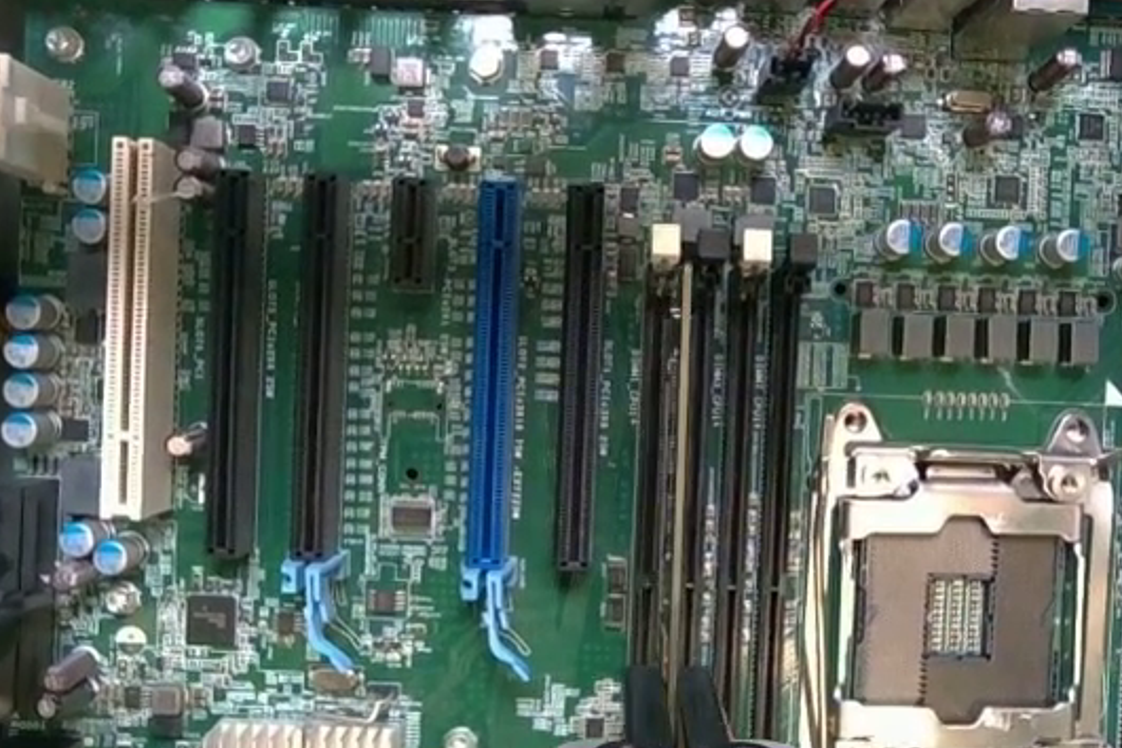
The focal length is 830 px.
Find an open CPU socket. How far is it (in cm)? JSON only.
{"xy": [968, 603], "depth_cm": 20.6}
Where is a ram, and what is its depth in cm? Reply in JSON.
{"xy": [679, 476], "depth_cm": 19.9}
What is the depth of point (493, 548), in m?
0.192
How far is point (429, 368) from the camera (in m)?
0.203
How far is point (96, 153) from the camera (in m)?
0.199
